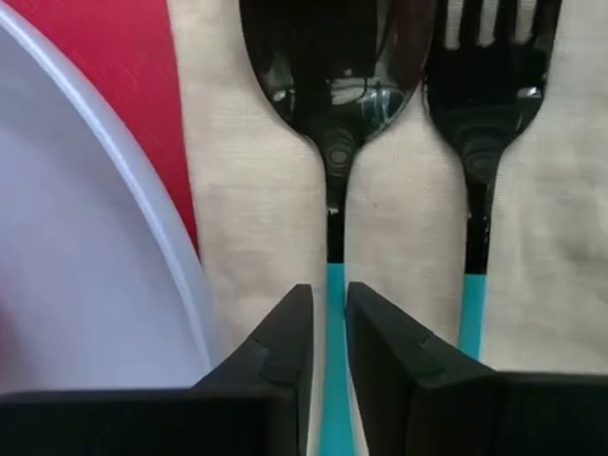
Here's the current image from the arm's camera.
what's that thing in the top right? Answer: a fork with a teal handle
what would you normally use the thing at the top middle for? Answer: it's for scooping up and eating food like soup or cereal.
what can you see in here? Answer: a spoon and a fork with teal handles on a beige cloth, a white rounded dish, something red and the black gripper.
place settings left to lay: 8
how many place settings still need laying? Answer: there are 8 place settings left to lay.
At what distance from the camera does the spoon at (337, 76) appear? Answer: Roughly 0.097 meters from the viewpoint.
